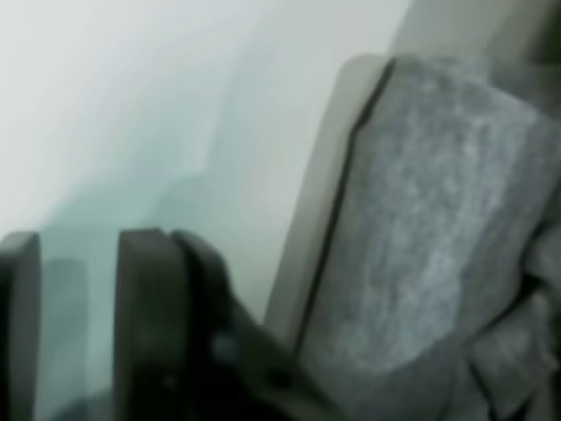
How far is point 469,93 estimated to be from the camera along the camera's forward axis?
0.182 meters

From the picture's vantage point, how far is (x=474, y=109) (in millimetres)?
182

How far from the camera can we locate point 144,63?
0.157 m

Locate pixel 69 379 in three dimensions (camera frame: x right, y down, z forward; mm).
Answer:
(-53, 42, 160)

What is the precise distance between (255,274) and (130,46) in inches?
2.79

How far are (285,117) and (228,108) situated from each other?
0.018 m

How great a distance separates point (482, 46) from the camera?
22.3 centimetres

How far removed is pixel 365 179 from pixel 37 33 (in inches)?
3.47

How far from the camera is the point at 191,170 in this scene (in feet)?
0.560

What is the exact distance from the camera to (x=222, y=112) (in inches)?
6.82

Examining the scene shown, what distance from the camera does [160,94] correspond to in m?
0.162

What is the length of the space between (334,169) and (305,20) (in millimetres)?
41

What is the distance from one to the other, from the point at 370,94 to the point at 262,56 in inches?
1.48

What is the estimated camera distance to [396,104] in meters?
0.182

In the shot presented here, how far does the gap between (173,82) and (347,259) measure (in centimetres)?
6.4

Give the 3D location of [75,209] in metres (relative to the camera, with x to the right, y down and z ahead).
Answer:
(-0.047, -0.001, 0.152)

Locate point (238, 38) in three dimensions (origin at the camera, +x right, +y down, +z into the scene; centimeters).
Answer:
(-1.1, -4.1, 17.2)

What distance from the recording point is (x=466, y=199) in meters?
0.186
